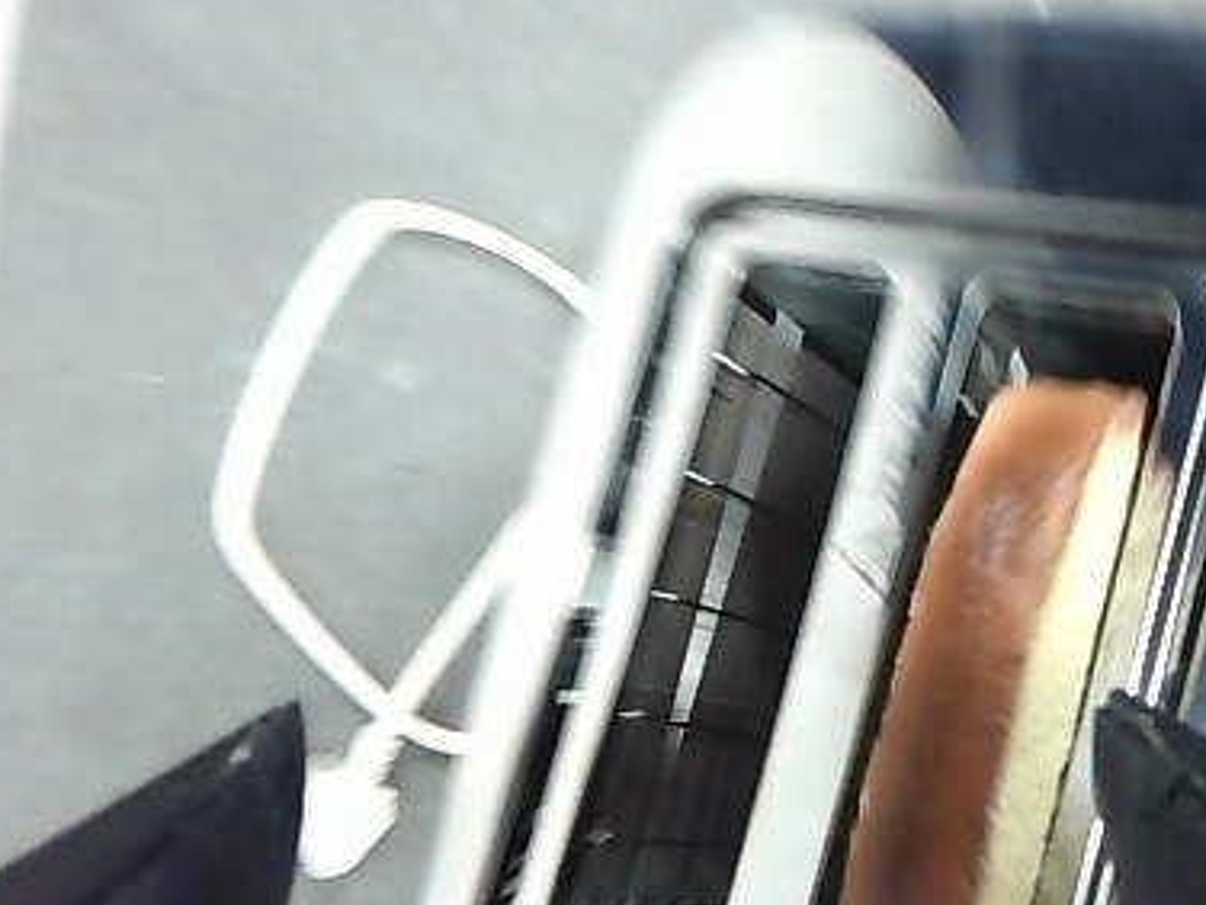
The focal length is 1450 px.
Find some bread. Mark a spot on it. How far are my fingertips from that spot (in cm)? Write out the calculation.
Where the fingertips would meet: pixel (700, 745), depth: about 13.3 cm
Bread: pixel (999, 707), depth: about 23.0 cm
Ahead = object depth - fingertip depth = 23.0 - 13.3 = 9.7 cm
Right of the fingertips: about 4.7 cm
Down from the fingertips: about 1.4 cm
Total distance = sqrt(ahead^2 + right^2 + down^2) = sqrt(9.7^2 + 4.7^2 + 1.4^2) = 10.9 cm
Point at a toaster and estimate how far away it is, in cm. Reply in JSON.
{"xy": [617, 547], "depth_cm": 29.5}
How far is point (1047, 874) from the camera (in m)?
0.23
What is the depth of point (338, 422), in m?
0.58
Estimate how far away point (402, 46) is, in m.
0.62
